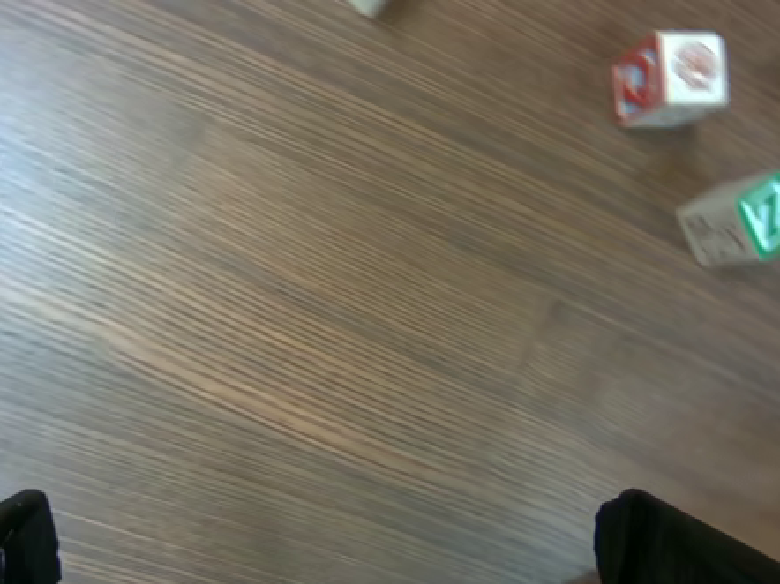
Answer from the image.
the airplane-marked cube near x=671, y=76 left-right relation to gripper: right
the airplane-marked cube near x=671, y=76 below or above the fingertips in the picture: above
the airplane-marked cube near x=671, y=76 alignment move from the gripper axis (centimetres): right 14, up 6
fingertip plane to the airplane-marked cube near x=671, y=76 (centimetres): 18
